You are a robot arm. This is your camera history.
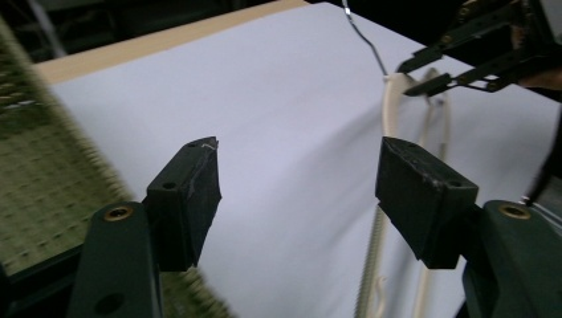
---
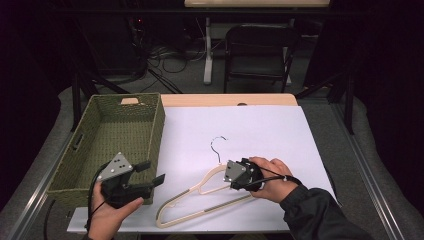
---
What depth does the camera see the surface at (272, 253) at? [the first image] 0.247 m or so.
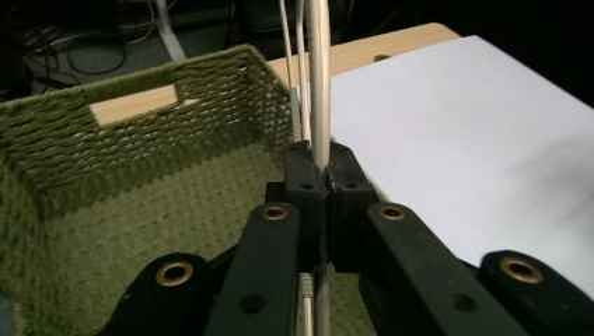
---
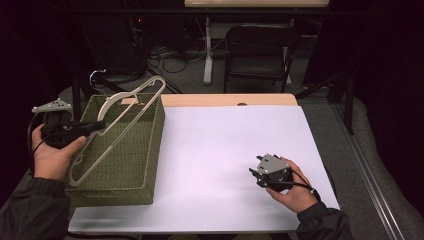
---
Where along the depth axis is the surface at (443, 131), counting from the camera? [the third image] Its depth is about 0.468 m.
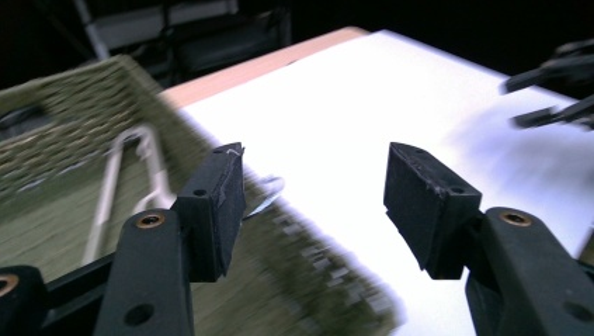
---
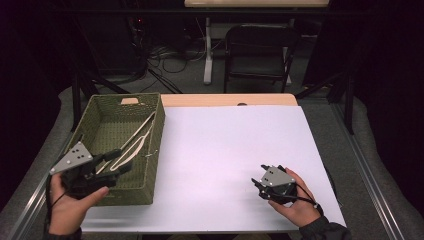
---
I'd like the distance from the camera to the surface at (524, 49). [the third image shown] About 0.936 m from the camera.
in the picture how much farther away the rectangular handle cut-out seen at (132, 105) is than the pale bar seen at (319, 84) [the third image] The gap is 0.330 m.
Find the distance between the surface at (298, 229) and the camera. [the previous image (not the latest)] Depth: 0.198 m.
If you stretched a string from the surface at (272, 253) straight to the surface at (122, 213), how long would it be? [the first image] 0.190 m or so.
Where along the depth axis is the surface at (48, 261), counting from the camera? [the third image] Around 0.275 m.
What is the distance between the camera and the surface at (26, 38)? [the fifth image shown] The depth is 1.360 m.
